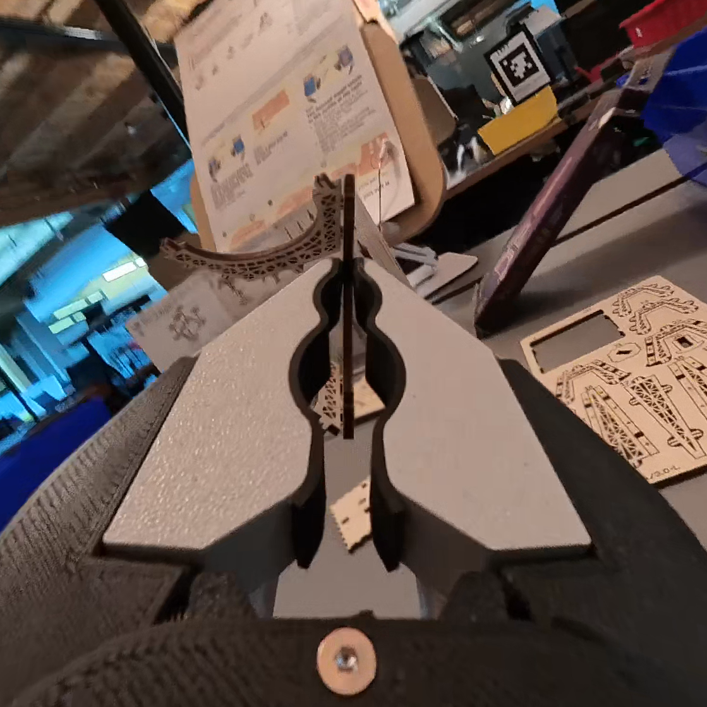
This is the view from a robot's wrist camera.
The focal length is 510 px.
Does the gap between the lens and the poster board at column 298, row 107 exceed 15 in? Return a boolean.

true

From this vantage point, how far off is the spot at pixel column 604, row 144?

12.1 in

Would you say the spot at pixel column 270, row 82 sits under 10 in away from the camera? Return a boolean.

false

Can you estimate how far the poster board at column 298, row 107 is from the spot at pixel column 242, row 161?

4.0 in

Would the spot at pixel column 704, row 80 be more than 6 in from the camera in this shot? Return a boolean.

true

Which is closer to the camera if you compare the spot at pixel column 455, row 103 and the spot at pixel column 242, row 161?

the spot at pixel column 242, row 161

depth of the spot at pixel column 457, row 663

2.1 in

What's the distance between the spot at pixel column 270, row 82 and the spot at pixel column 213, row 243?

8.3 in

